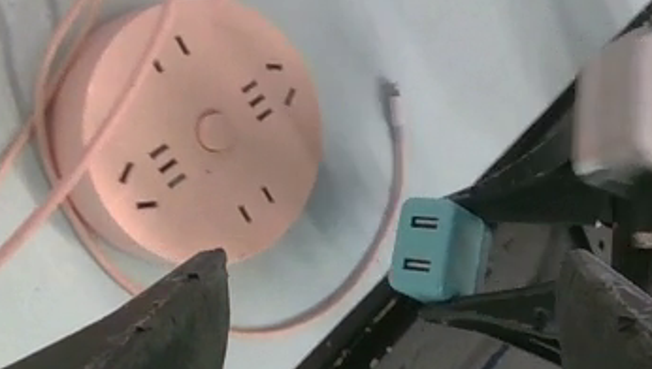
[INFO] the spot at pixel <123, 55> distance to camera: 284 mm.
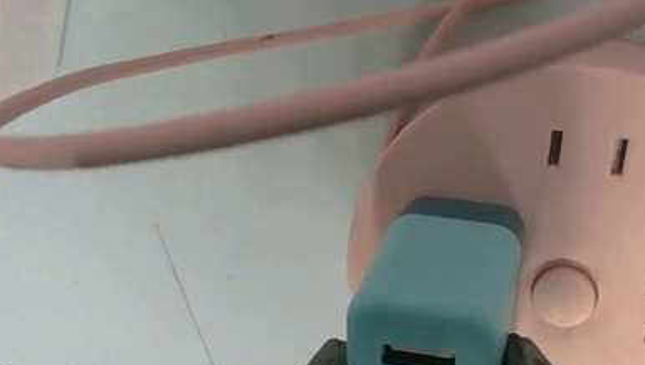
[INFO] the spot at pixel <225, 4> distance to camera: 176 mm.
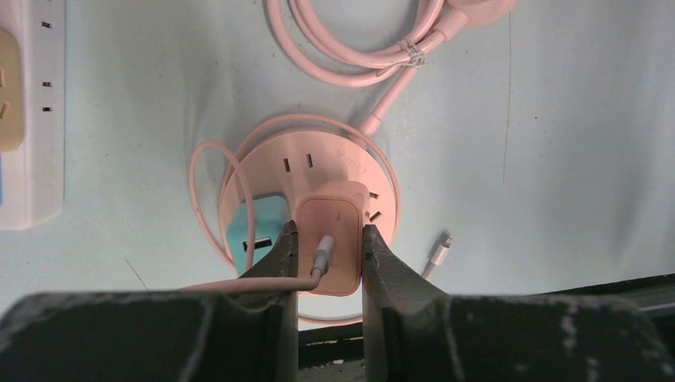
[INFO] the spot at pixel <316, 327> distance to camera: 57 mm.
